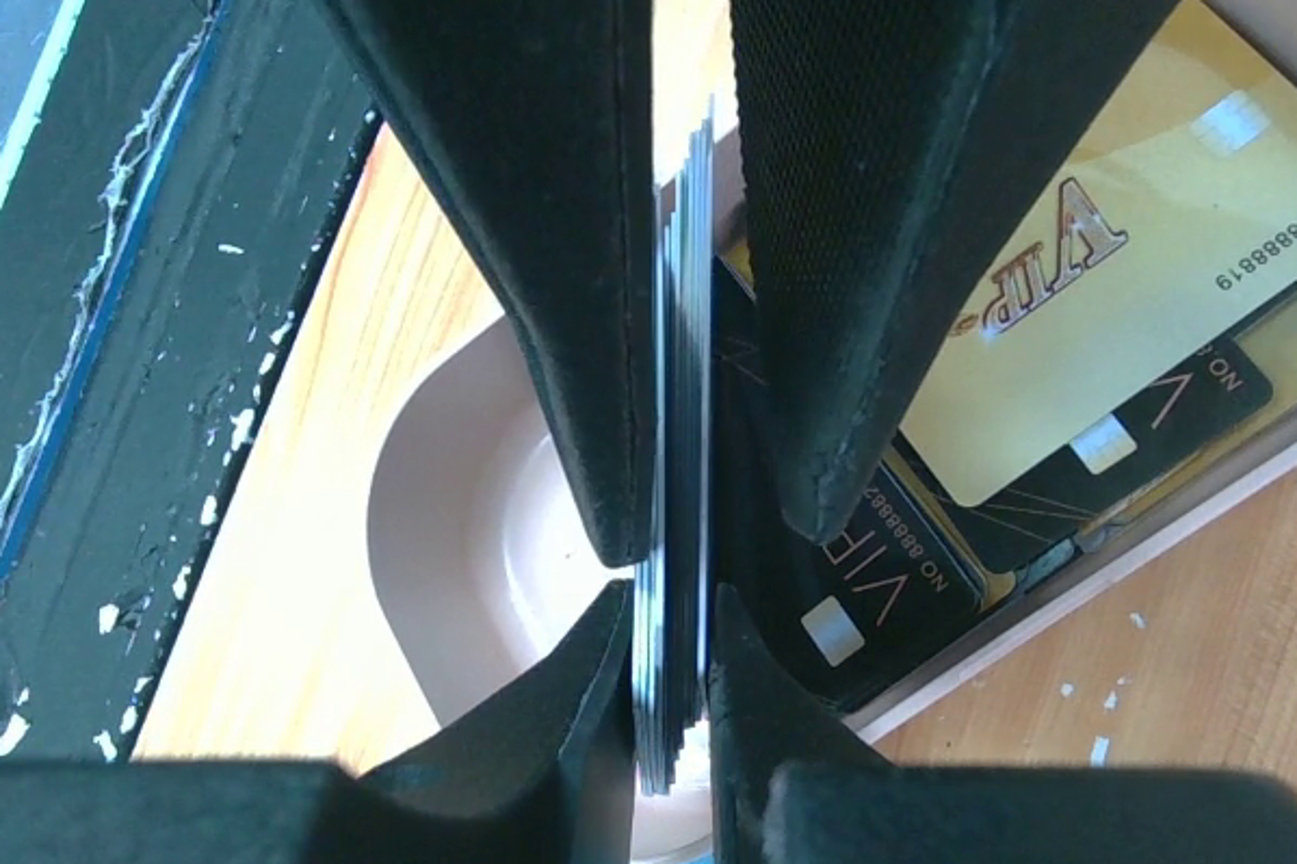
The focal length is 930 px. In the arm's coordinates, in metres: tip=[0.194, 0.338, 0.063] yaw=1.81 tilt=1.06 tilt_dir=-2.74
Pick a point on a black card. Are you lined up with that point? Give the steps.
Black card: at (1213, 390)
Going straight down, the gripper lands at: (742, 616)
Gap right in the picture ≈ 0.086 m
Gap up in the picture ≈ 0.035 m
Picture right, in the arm's axes = (cos(yaw), sin(yaw)) = (cos(1.81), sin(1.81)) = (-0.237, 0.972)
Picture up, in the arm's axes = (-sin(yaw), cos(yaw)) = (-0.972, -0.237)
Move = gap right × picture right + gap up × picture up = 0.086 × (-0.237, 0.972) + 0.035 × (-0.972, -0.237) = (-0.054, 0.075) m
Target = tip + move = (0.194, 0.338) + (-0.054, 0.075) = (0.140, 0.413) m
Distance to move = √((-0.054)² + 0.075²) = 0.092 m
Lined up (within 0.02 m)? 0.092 ≥ 0.02, so no
